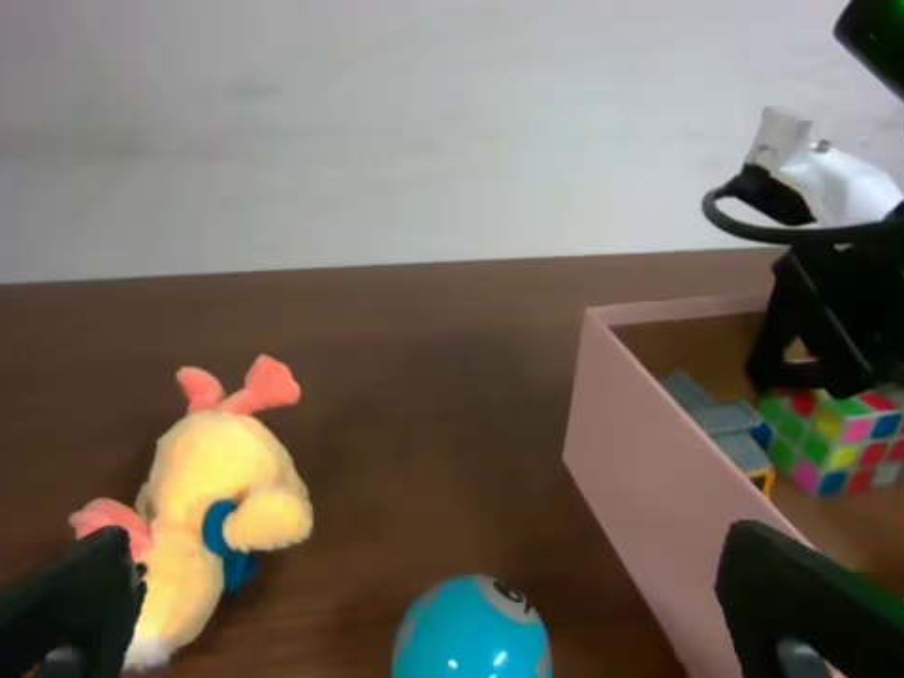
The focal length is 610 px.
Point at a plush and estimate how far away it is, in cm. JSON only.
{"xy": [217, 509], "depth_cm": 26.5}
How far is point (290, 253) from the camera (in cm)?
61.2
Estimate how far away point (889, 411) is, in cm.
31.8
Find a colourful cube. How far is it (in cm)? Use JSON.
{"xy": [848, 434], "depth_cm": 31.8}
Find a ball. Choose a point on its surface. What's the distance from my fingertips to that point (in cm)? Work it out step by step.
Where the fingertips would meet: at (430, 557), depth ≈ 9.5 cm
Ball: at (471, 631), depth ≈ 20.7 cm
Ahead = object depth - fingertip depth = 20.7 - 9.5 = 11.2 cm
Right of the fingertips ≈ 1.3 cm
Down from the fingertips ≈ 6.5 cm
Total distance = √(ahead² + right² + down²) = √(11.2² + 1.3² + 6.5²) = 13.0 cm
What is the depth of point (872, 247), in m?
0.26
